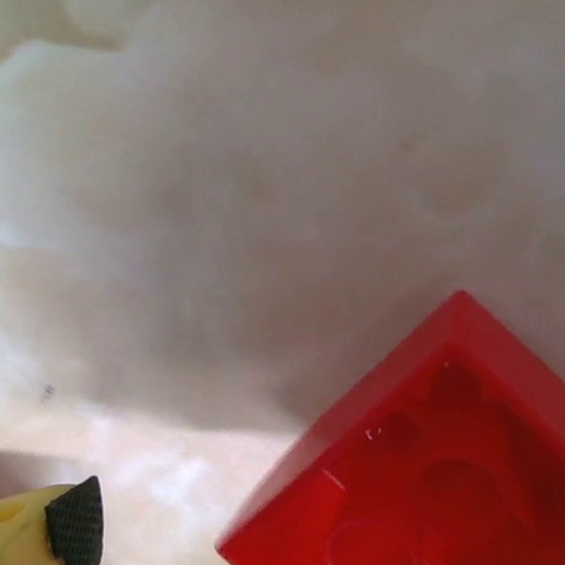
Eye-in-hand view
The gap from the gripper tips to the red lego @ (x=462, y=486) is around 29 mm.
